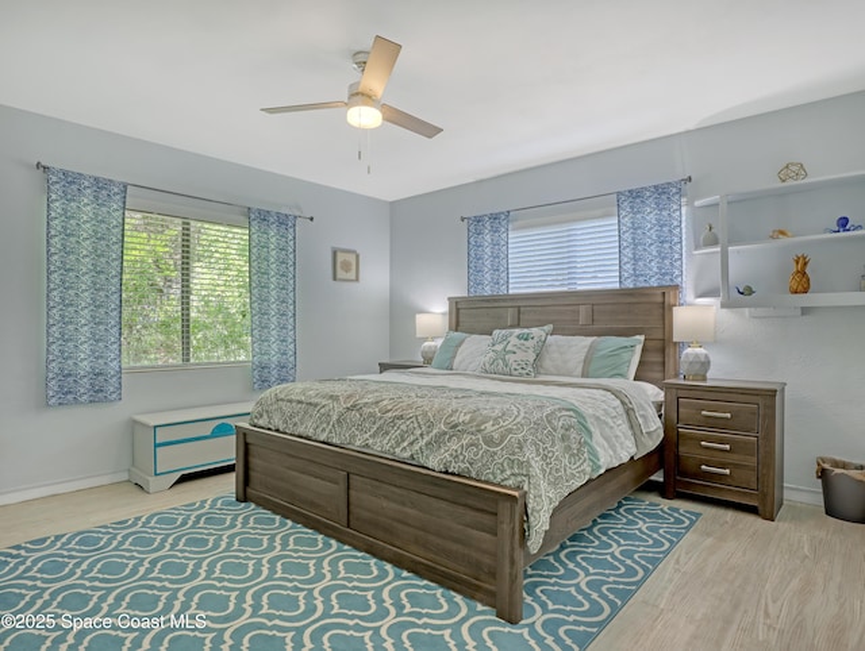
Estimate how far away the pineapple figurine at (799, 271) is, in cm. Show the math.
Edge pixels: (799, 254), (799, 294)
Physical span ≈ 25.9 cm
Apparent span = 294 - 254 = 40 px
Focal length ≈ 510 px
Distance = focal length × physical span / apparent span = 510 × 25.9 / 40 = 330.2 cm
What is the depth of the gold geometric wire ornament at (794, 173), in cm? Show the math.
Edge pixels: (777, 173), (806, 170)
Physical span ≈ 19.8 cm
Apparent span = √((806 - 777)² + (173 - 170)²) = 29 px
Distance = focal length × physical span / apparent span = 510 × 19.8 / 29 = 348.2 cm
